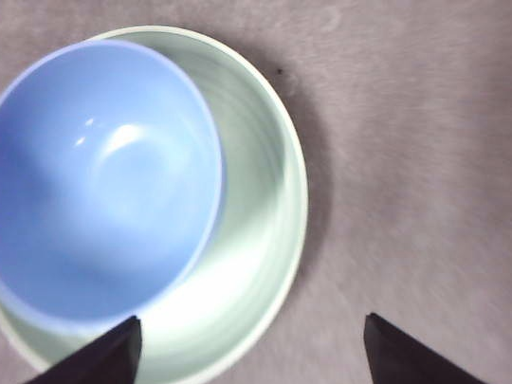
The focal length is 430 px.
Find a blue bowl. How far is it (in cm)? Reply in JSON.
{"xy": [94, 192], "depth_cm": 26.9}
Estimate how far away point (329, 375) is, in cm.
22.3
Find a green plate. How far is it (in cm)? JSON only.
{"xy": [210, 321], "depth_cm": 23.6}
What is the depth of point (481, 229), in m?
0.214
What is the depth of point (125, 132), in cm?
26.7
